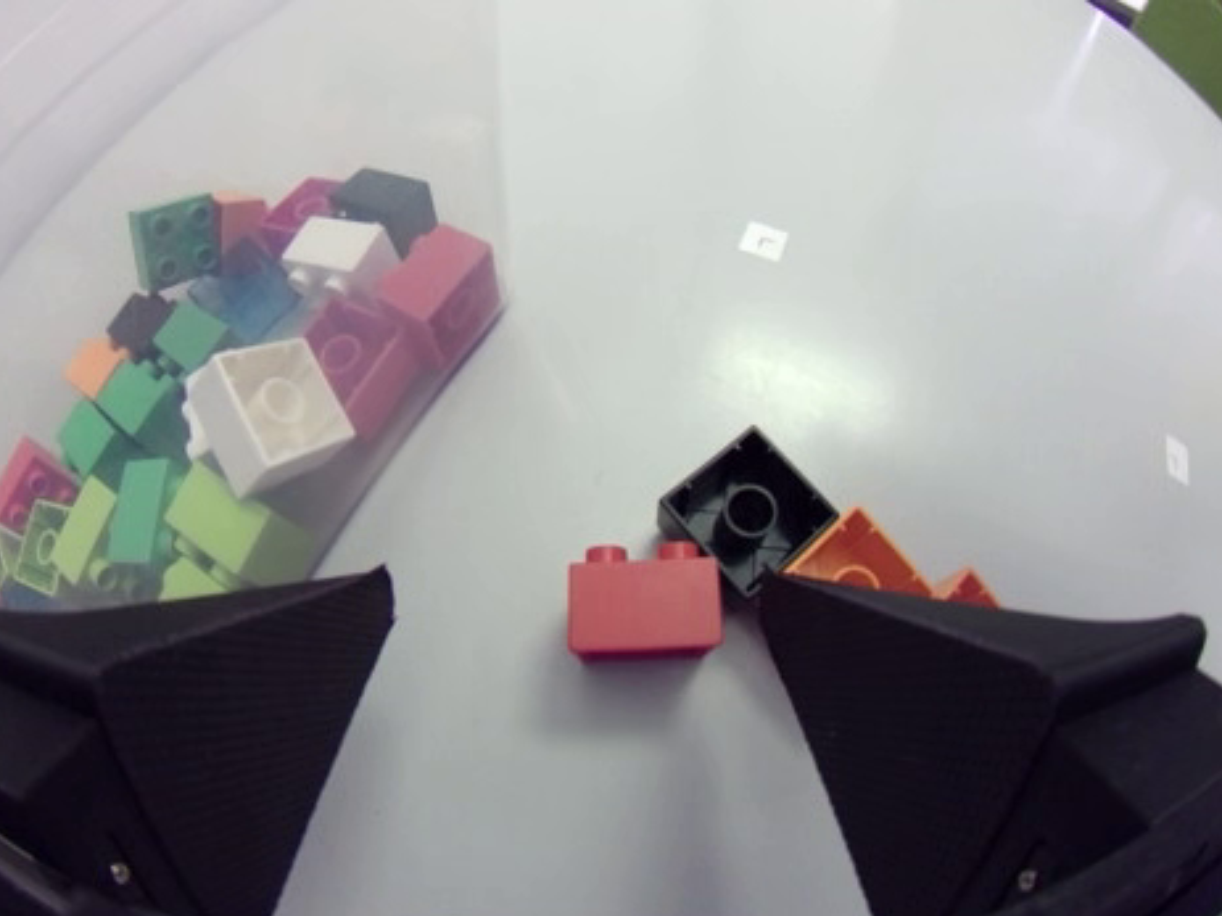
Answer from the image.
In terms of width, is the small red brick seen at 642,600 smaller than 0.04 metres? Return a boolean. true
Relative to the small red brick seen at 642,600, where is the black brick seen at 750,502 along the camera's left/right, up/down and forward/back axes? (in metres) 0.028 metres to the right, then 0.018 metres up, then 0.018 metres forward
